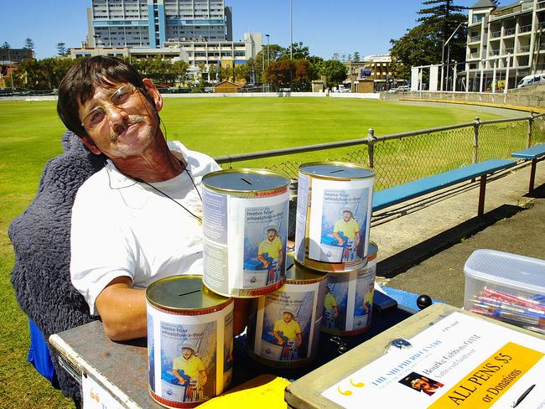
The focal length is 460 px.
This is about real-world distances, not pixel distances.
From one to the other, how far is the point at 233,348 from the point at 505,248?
16.4 ft

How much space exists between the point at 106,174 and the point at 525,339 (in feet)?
5.87

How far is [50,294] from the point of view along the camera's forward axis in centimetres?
217

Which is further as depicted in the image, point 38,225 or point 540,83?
point 540,83

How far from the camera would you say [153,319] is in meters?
1.33

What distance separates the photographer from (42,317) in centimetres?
225

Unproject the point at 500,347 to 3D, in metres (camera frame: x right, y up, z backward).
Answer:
(0.67, -0.42, -1.36)

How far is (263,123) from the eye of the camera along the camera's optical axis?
24.3 metres

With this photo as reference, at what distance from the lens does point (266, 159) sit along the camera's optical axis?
38.2 feet

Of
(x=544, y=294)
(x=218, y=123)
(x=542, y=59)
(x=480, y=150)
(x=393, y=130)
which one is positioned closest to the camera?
(x=544, y=294)

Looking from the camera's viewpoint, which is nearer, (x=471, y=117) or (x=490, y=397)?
(x=490, y=397)

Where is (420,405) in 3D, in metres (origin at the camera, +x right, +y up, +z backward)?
(0.35, -0.48, -1.10)

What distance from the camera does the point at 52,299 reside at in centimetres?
218

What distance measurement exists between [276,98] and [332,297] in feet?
225

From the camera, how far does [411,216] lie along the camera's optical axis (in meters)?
6.87

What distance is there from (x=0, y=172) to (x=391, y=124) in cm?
1760

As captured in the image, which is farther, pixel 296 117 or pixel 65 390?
pixel 296 117

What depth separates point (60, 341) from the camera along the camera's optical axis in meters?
1.70

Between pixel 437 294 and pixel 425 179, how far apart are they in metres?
2.47

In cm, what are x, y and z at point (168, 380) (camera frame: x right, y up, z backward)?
(-31, -52, -136)

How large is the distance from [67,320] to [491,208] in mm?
6856

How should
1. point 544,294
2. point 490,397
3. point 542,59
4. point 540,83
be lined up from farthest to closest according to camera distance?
point 542,59, point 540,83, point 544,294, point 490,397

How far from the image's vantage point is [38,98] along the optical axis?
68500 millimetres
